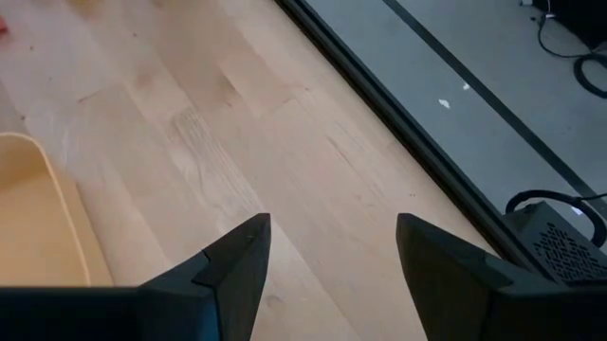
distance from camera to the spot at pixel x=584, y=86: 161 centimeters
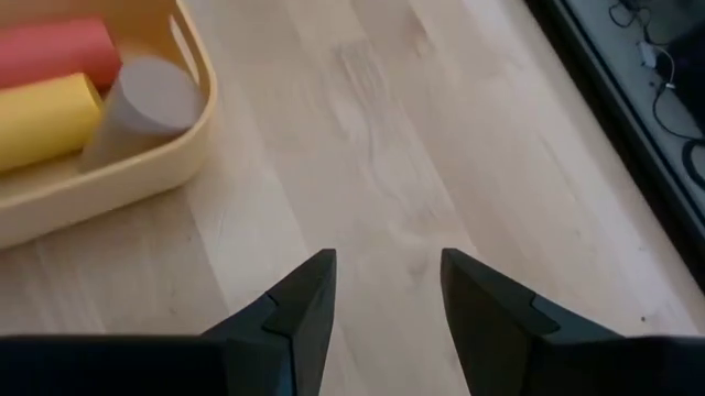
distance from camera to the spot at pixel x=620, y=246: 25 centimeters
